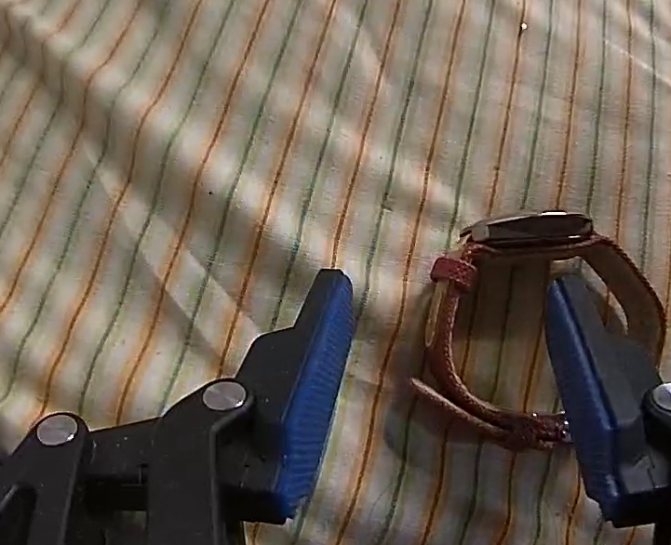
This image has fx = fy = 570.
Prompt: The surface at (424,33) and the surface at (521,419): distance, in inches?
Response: 4.2in

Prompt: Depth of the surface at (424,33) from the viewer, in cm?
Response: 14.7cm

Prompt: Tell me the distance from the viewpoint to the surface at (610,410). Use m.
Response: 0.074m

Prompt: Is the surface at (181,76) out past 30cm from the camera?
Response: no

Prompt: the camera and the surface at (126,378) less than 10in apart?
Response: yes

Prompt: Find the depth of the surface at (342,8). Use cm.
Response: 14.7cm

